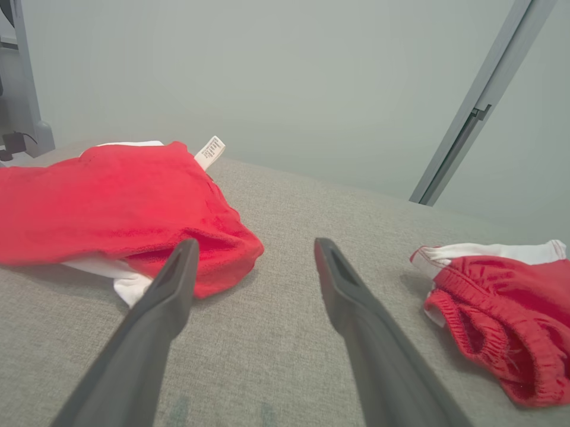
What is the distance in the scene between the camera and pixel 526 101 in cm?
63.5

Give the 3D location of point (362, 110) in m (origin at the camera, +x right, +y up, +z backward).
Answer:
(0.167, 0.223, -0.651)

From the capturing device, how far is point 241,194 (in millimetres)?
336

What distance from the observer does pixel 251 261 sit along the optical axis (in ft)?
0.676

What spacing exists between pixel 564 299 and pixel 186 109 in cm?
68.7

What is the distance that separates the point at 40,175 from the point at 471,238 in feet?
1.631

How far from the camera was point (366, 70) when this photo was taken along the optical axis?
0.613 metres

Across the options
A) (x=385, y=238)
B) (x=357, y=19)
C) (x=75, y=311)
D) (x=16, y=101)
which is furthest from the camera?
(x=16, y=101)

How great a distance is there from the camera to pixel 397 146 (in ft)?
2.261

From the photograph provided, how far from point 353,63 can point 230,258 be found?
561 millimetres

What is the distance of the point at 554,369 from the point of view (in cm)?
18.0

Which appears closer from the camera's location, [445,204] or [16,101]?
[445,204]

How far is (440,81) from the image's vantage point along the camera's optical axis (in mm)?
618

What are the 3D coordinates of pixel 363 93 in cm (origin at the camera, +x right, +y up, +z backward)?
(16.5, 25.1, -63.5)

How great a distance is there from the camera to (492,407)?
0.625 ft

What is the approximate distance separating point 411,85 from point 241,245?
1.935 feet

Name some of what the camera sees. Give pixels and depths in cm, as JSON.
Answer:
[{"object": "garment", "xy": [88, 201], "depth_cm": 21.8}, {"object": "red shorts", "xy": [528, 319], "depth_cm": 19.5}]

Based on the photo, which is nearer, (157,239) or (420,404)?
(420,404)
